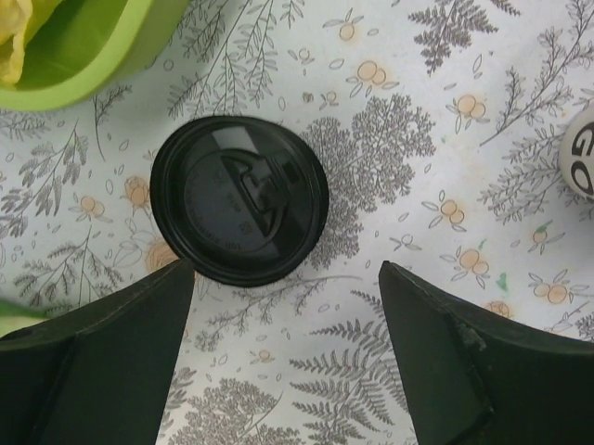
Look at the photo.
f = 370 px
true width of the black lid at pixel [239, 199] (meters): 0.097
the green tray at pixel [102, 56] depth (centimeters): 14.4
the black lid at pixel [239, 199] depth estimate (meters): 0.198
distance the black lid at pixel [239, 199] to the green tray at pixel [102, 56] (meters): 0.090
